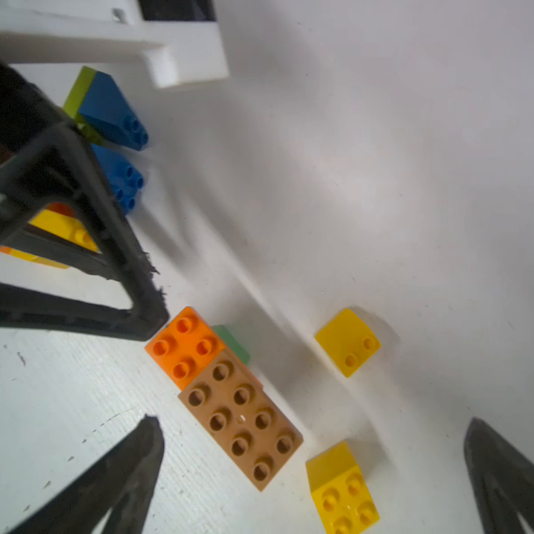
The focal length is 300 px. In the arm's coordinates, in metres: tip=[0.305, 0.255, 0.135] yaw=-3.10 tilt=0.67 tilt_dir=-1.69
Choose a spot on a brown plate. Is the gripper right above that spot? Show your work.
Brown plate: pixel (240, 417)
Where the gripper would land: (286, 374)
Offset right in the picture ~ -0.027 m
Offset up in the picture ~ -0.012 m
Picture right, in the arm's axes = (cos(yaw), sin(yaw)) = (cos(-3.10), sin(-3.10)) = (-0.999, -0.042)
Picture up, in the arm's axes = (-sin(yaw), cos(yaw)) = (0.042, -0.999)
Move = offset right * picture right + offset up * picture up = -0.027 * (-0.999, -0.042) + (-0.012) * (0.042, -0.999) = (0.026, 0.013) m
Goal = tip + move = (0.305, 0.255) + (0.026, 0.013) = (0.331, 0.268) m
Distance to move = sqrt(0.026**2 + 0.013**2) = 0.029 m
Lined up (within 0.02 m)? 0.029 >= 0.02, so no
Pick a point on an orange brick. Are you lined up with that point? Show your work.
Orange brick: pixel (185, 345)
Where the gripper would land: (286, 374)
Offset right in the picture ~ -0.060 m
Offset up in the picture ~ 0.023 m
Picture right, in the arm's axes = (cos(yaw), sin(yaw)) = (cos(-3.10), sin(-3.10)) = (-0.999, -0.042)
Picture up, in the arm's axes = (-sin(yaw), cos(yaw)) = (0.042, -0.999)
Move = offset right * picture right + offset up * picture up = -0.060 * (-0.999, -0.042) + 0.023 * (0.042, -0.999) = (0.061, -0.020) m
Goal = tip + move = (0.305, 0.255) + (0.061, -0.020) = (0.366, 0.235) m
Distance to move = sqrt(0.061**2 + (-0.020)**2) = 0.064 m
Lined up (within 0.02 m)? 0.064 >= 0.02, so no
